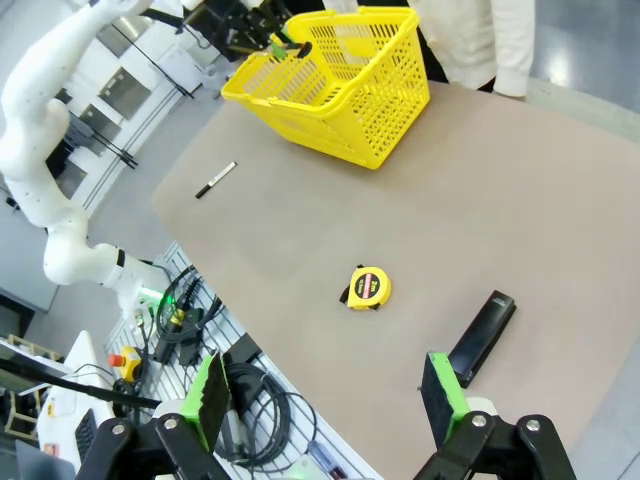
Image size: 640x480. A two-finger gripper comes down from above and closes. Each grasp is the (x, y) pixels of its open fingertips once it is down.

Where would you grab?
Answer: [[367, 318], [378, 264]]

